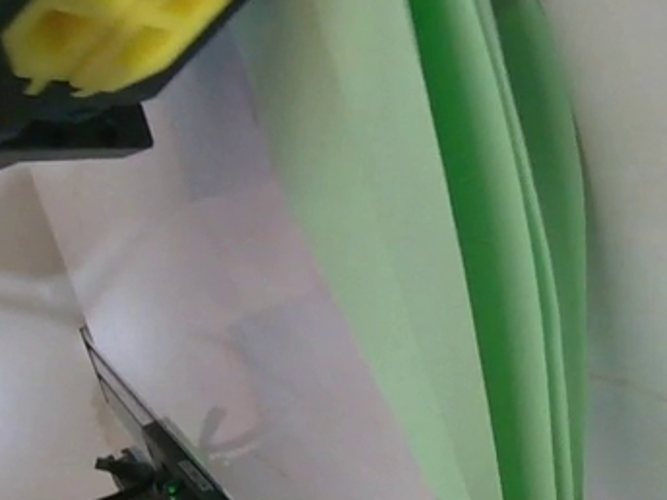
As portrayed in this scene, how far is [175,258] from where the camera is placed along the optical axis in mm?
298

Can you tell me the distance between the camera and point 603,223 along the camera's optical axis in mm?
92

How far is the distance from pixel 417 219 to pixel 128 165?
0.753 feet

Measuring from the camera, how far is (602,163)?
90 millimetres

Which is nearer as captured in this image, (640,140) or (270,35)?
(640,140)

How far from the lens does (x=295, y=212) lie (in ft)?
0.547

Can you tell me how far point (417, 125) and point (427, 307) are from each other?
26mm

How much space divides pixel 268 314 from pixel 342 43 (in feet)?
0.387

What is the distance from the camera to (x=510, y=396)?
0.092 m

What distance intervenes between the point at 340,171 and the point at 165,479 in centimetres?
36.2

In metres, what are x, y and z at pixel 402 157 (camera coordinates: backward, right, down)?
(-0.105, 0.010, -0.013)

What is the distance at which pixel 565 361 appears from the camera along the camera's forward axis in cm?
9.0

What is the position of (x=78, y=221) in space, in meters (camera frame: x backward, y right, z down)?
(-0.490, -0.154, -0.017)

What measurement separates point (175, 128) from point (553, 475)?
0.180 metres

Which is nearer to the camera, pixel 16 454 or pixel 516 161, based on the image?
pixel 516 161

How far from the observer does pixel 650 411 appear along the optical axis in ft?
0.313

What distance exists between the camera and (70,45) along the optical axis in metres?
0.122

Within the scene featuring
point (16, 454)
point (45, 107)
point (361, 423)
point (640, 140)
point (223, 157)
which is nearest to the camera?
point (640, 140)

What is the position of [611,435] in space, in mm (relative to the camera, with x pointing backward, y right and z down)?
(-104, 40, 27)

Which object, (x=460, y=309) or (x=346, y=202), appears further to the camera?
(x=346, y=202)

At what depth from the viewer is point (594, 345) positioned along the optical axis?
0.101 metres

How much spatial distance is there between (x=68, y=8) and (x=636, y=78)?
78mm

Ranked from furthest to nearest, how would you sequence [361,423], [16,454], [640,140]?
[16,454] > [361,423] > [640,140]
